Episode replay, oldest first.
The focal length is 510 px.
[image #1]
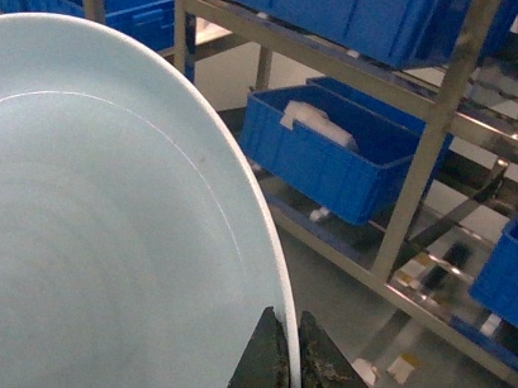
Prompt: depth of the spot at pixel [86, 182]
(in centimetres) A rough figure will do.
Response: 13 cm

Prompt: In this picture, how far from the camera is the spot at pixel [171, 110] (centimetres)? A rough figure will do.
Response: 12 cm

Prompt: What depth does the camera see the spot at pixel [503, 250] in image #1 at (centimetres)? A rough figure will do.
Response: 102 cm

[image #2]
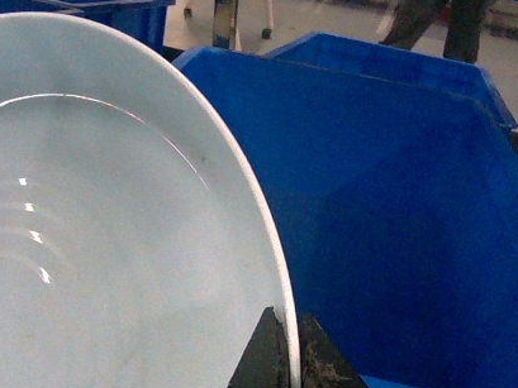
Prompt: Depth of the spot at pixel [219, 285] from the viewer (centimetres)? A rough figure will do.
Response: 11 cm

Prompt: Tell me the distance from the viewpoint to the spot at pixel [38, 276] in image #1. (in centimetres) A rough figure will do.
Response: 13 cm

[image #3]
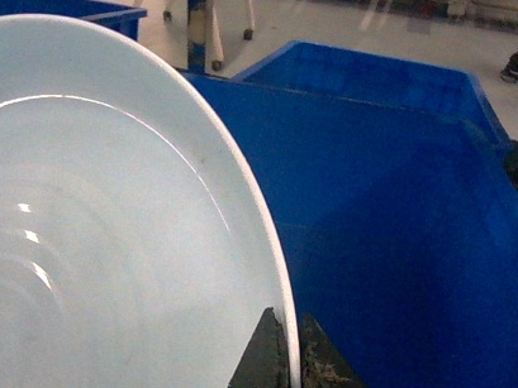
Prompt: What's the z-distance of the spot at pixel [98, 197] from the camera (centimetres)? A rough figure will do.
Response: 13 cm

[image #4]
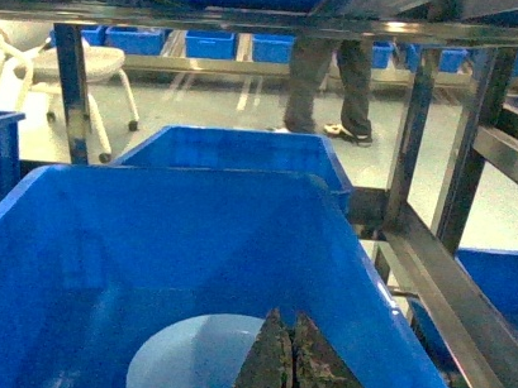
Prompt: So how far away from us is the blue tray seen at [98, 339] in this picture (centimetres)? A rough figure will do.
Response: 55 cm

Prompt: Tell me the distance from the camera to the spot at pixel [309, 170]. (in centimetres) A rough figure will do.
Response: 106 cm

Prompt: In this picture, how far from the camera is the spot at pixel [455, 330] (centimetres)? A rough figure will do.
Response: 71 cm

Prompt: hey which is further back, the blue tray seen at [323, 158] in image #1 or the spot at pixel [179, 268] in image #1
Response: The blue tray seen at [323, 158] in image #1

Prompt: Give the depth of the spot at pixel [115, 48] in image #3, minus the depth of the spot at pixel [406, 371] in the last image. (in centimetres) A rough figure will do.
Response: -19 cm

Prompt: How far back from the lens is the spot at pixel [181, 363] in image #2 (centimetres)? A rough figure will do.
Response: 11 cm

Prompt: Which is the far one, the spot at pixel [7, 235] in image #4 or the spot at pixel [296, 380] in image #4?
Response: The spot at pixel [7, 235] in image #4

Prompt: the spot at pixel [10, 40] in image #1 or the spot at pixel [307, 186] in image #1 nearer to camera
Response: The spot at pixel [10, 40] in image #1

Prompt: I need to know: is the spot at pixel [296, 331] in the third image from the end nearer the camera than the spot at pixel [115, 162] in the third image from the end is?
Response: Yes

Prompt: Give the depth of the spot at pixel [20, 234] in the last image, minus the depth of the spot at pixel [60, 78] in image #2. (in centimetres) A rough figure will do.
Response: 35 cm

